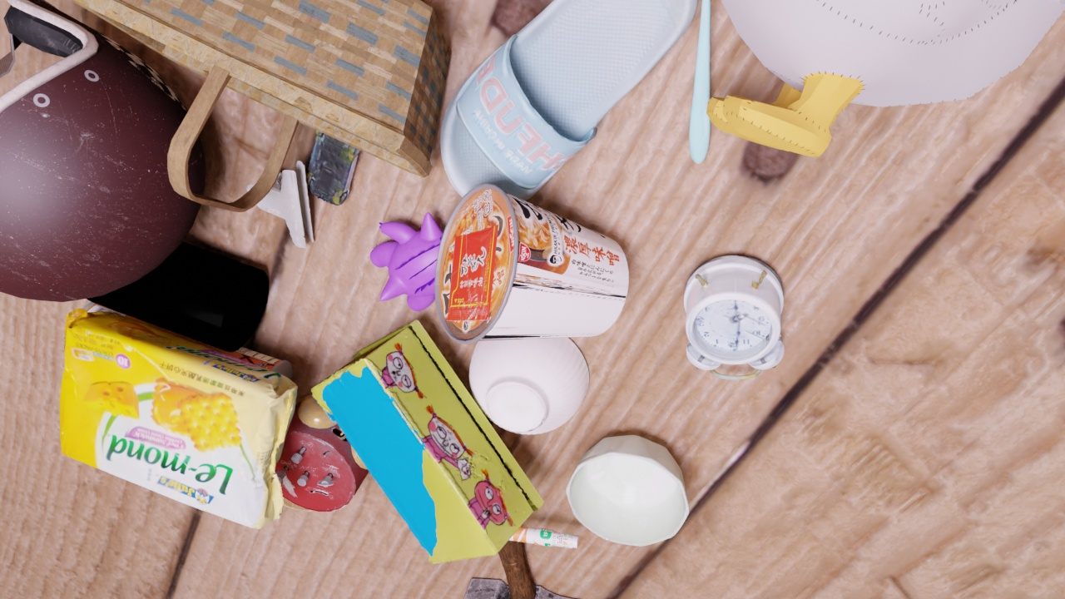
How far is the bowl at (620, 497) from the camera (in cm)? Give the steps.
Opposite edges: (566, 493), (686, 493)
Actual size: about 11.8 cm
Size in the image = 686 - 566 = 120 px
Focal length: about 760 px
Depth = focal length * actual size / size in the image = 760 * 11.8 / 120 = 74.7 cm
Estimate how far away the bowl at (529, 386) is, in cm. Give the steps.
Opposite edges: (469, 381), (589, 381)
Actual size: about 11.5 cm
Size in the image = 589 - 469 = 120 px
Depth = focal length * actual size / size in the image = 760 * 11.5 / 120 = 72.8 cm
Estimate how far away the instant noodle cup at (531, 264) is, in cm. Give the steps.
Opposite edges: (436, 263), (627, 263)
Actual size: about 15.4 cm
Size in the image = 627 - 436 = 191 px
Depth = focal length * actual size / size in the image = 760 * 15.4 / 191 = 61.3 cm
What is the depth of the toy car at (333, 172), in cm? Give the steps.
Opposite edges: (339, 140), (322, 200)
Actual size: about 5.4 cm
Size in the image = sqrt((339 - 322)^2 + (200 - 140)^2) = 62 px
Depth = focal length * actual size / size in the image = 760 * 5.4 / 62 = 66.2 cm
